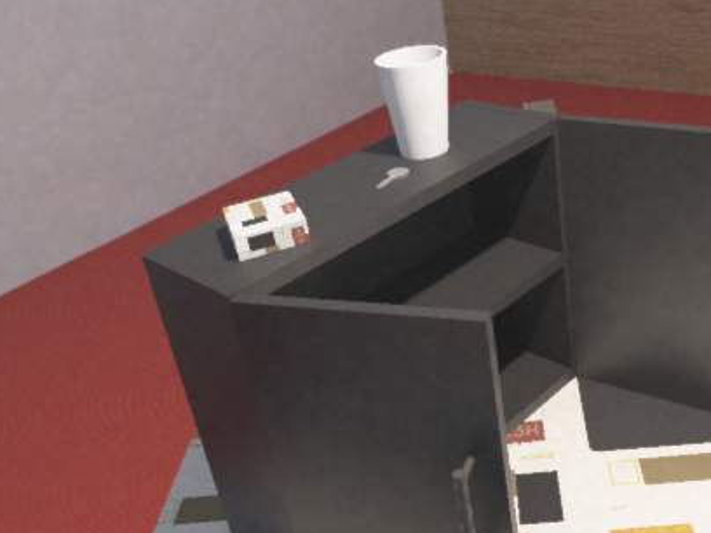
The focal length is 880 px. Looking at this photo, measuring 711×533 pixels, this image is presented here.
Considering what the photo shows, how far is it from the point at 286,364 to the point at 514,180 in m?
0.471

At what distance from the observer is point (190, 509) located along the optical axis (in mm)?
1126

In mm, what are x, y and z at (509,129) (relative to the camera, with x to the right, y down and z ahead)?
(182, -162, 1025)

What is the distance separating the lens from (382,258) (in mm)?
1114

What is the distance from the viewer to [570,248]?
1.111 metres

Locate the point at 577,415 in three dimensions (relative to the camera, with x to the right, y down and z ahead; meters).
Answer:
(0.291, 0.195, 1.138)

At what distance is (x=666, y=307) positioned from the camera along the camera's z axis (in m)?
1.061

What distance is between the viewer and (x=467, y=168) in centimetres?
95.0

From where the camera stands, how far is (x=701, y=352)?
1059 mm

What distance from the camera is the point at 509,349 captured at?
4.153ft

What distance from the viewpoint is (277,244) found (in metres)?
0.841

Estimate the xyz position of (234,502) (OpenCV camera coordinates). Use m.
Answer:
(-0.133, 0.262, 1.005)

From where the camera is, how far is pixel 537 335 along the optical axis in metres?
1.220
